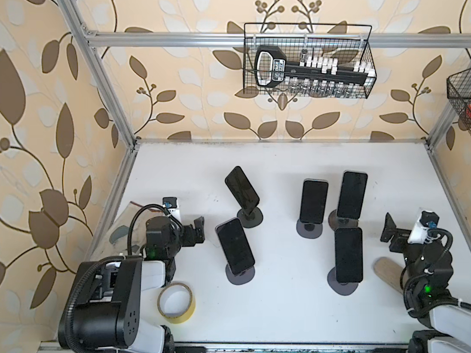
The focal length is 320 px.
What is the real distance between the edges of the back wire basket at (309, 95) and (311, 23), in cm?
21.7
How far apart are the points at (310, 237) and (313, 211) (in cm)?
9.7
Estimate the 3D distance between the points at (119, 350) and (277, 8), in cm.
87.0
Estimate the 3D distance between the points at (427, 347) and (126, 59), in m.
1.116
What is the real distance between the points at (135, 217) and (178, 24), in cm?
56.1
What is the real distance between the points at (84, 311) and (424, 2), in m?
1.045
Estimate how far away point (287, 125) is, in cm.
120.7
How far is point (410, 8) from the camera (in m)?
0.875
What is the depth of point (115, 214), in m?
1.040
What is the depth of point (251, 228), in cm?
99.9
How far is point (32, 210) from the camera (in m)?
0.757
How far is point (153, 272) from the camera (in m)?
0.634
